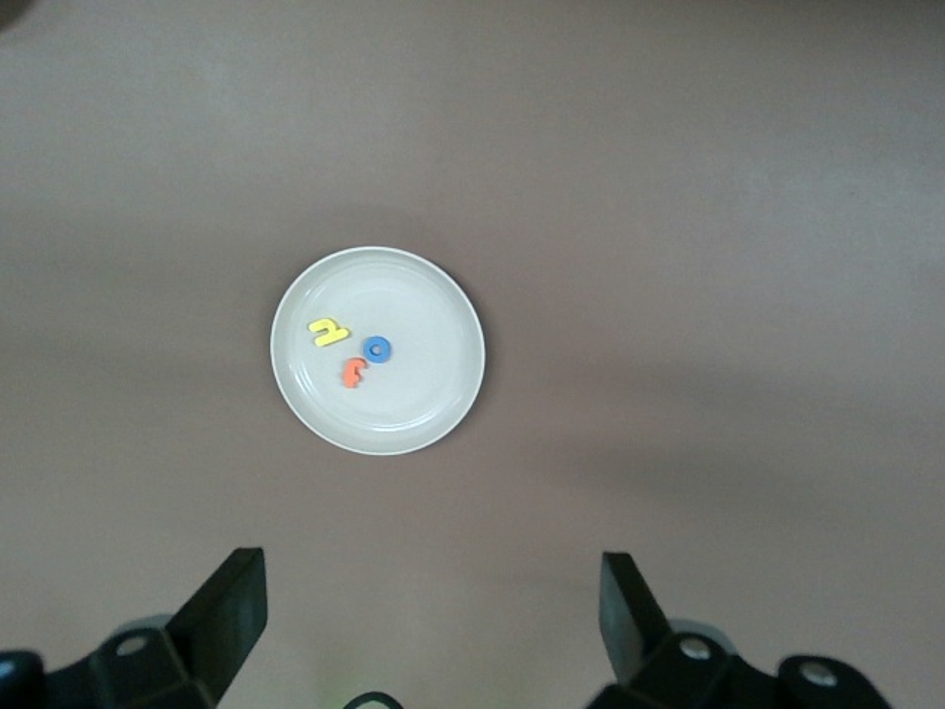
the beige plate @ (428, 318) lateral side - left
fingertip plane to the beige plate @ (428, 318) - 0.38 m
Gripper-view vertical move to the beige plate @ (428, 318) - up
